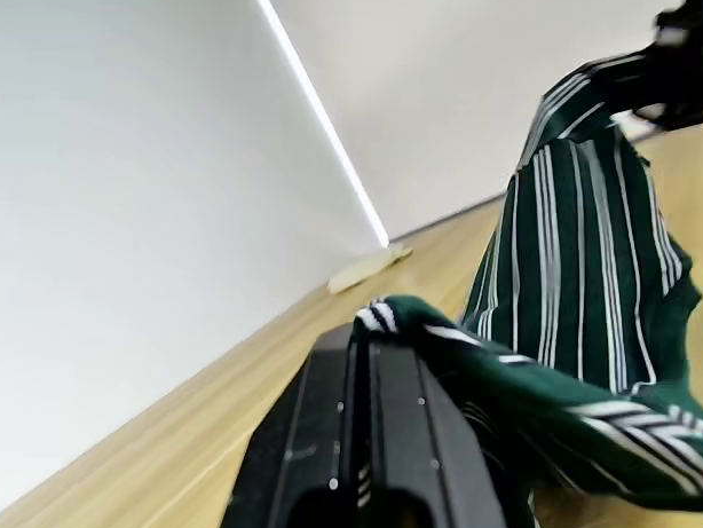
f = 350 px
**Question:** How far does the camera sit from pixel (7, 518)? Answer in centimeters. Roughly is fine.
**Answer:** 46

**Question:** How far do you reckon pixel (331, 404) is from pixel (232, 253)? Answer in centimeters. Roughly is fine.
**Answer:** 79

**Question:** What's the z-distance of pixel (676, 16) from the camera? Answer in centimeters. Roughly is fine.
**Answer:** 20

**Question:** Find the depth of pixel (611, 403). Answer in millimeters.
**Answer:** 84

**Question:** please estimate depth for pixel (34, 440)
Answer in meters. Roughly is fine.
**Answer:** 0.52

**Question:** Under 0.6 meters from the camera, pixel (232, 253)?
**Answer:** Nope

